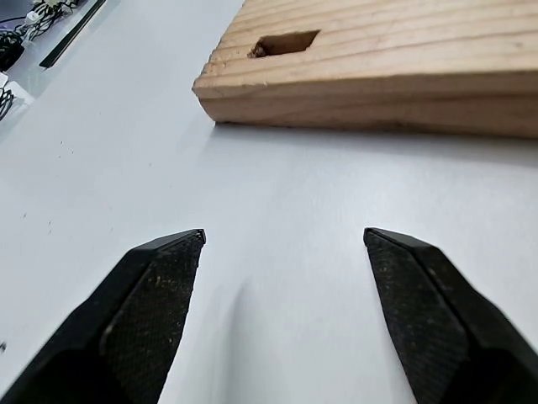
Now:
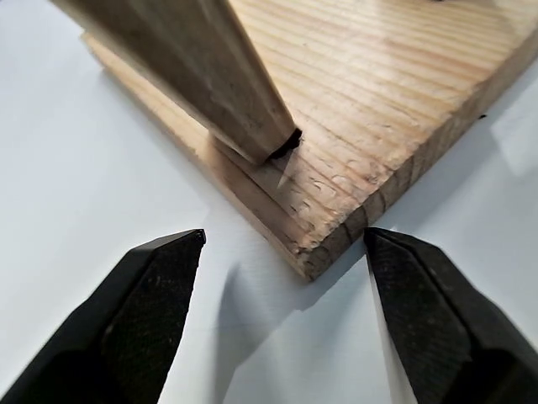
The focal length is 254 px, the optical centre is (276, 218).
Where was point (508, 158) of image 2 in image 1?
out of view
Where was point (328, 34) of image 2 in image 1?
out of view
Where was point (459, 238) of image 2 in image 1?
out of view
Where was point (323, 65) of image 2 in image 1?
out of view
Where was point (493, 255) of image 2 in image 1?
out of view
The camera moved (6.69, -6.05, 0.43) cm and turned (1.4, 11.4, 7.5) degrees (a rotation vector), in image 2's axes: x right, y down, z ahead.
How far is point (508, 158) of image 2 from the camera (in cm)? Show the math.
In image 1: out of view, so can't triangulate
Depth by eye ≈ 10.0 cm
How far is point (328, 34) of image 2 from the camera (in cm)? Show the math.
In image 1: out of view, so can't triangulate
Depth by eye ≈ 12.1 cm
